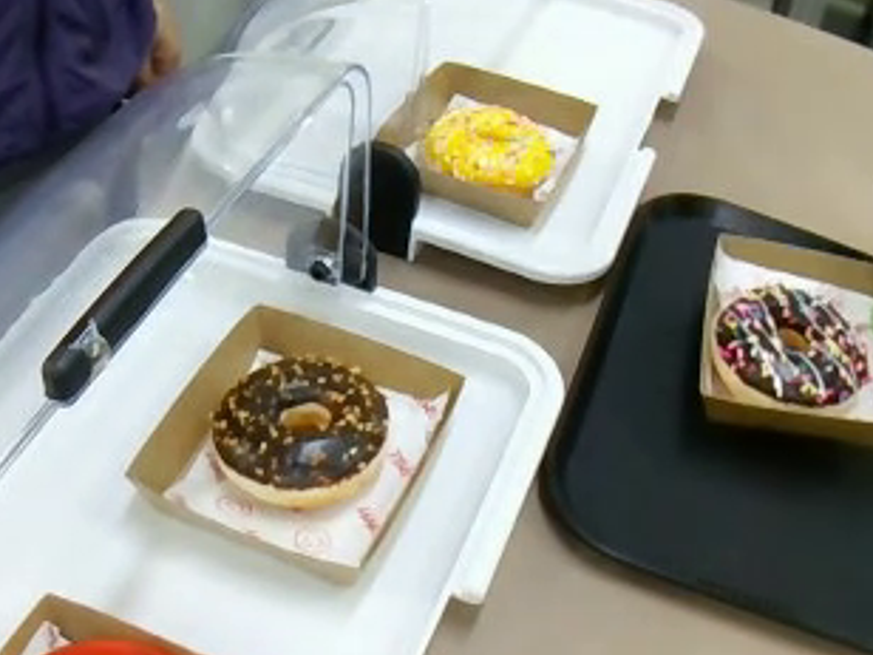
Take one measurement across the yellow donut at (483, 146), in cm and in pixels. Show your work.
Physical size: about 9.0 cm
Opposite edges: (430, 134), (555, 159)
Size in pixels = sqrt((555 - 430)^2 + (159 - 134)^2) = 127 px
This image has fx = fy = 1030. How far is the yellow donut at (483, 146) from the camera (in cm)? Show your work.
Distance = focal length * physical size / size in pixels = 1030 * 9.0 / 127 = 73.0 cm
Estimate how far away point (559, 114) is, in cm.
76.9
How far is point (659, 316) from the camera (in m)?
0.65
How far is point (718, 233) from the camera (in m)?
0.71
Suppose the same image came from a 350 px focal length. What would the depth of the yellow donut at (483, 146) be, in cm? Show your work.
Distance = focal length * physical size / size in pixels = 350 * 9.0 / 127 = 24.8 cm
